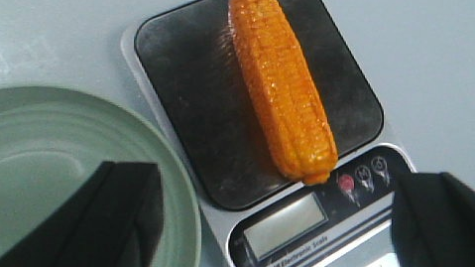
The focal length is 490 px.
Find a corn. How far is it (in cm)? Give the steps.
Pixel: (281, 86)
Edge pixels: (249, 94), (308, 72)
Span in the image = √((308 − 249)² + (94 − 72)²) = 63 px
Actual span ≈ 4.1 cm
Depth = focal length × actual span ÷ span in the image = 490 × 4.1 ÷ 63 = 31.9 cm
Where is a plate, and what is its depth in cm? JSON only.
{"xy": [39, 139], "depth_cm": 31.7}
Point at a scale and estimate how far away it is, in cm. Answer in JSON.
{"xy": [281, 228], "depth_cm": 32.1}
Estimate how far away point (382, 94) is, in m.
0.395
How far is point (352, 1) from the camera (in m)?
0.415
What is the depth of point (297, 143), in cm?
28.6
